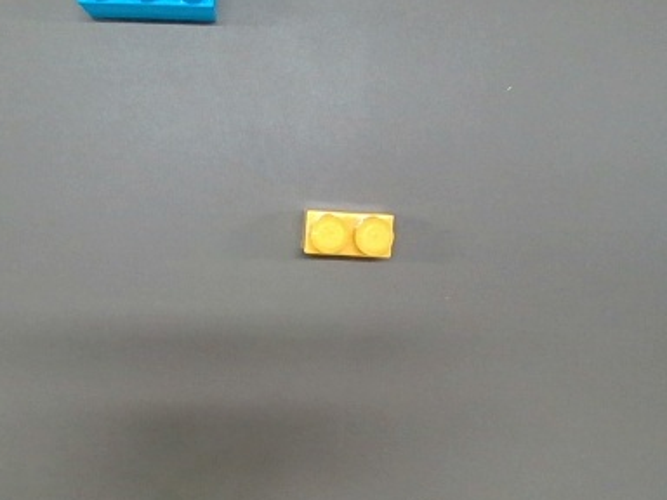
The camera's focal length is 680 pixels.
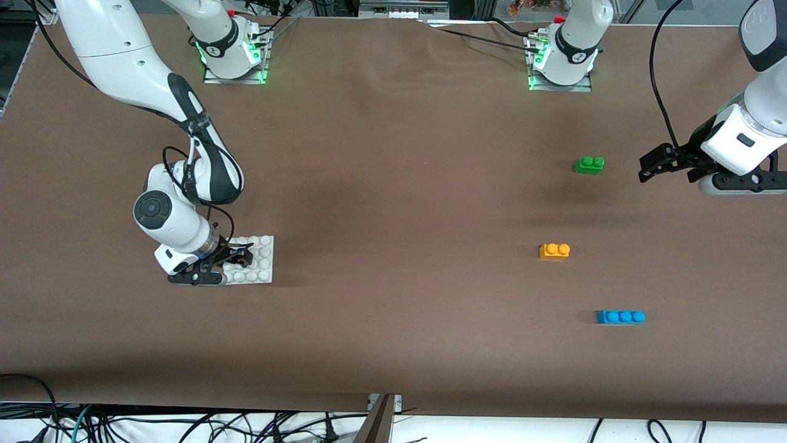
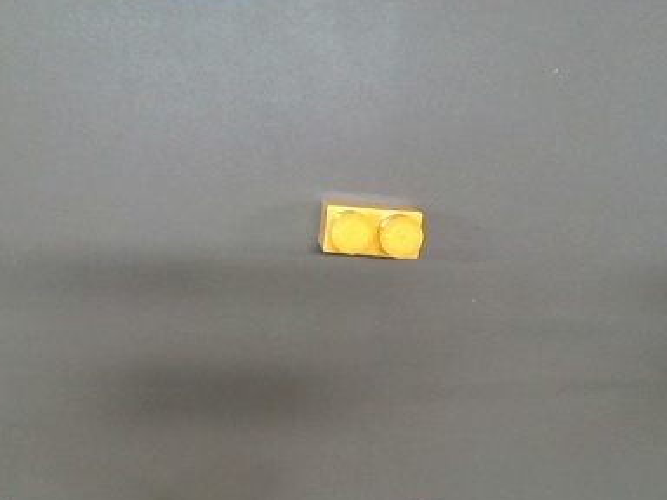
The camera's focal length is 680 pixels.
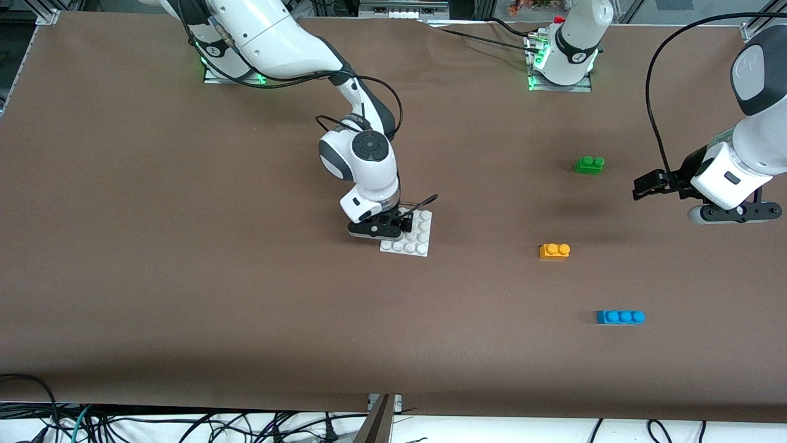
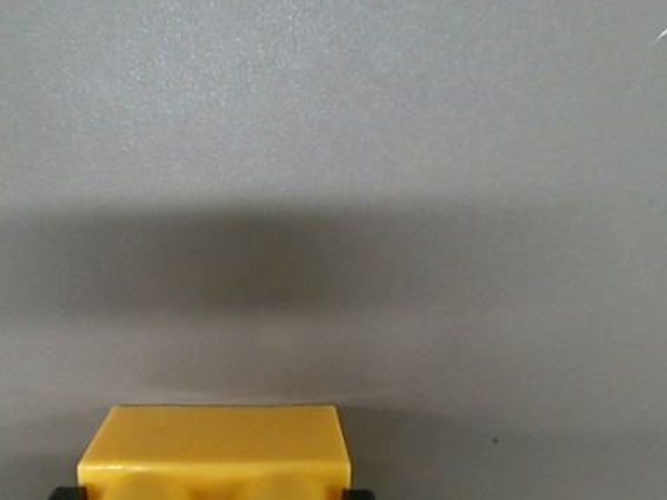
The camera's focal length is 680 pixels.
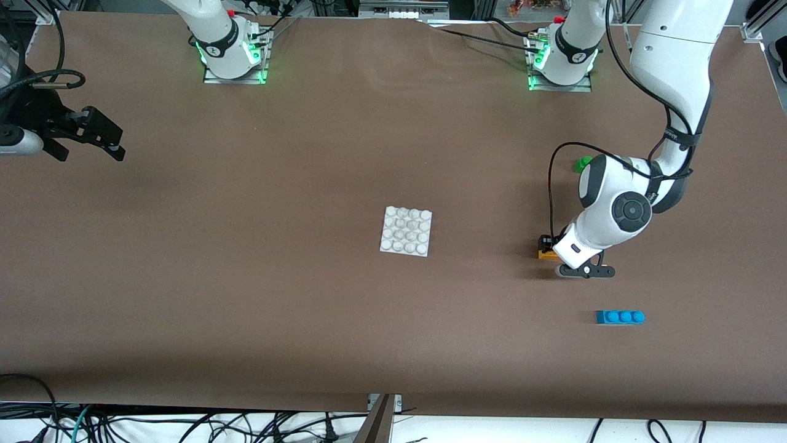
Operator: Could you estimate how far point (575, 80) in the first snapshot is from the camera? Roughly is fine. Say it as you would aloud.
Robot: twenty-one inches
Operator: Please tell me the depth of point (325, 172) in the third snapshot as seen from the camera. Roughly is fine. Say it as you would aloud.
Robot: eighteen inches
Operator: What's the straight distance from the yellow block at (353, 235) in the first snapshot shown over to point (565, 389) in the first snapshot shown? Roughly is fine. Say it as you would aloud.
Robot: nine inches
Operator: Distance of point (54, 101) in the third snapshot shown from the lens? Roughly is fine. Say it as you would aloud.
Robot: seventeen inches
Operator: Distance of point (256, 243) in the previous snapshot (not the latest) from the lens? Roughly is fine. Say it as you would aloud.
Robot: seven inches
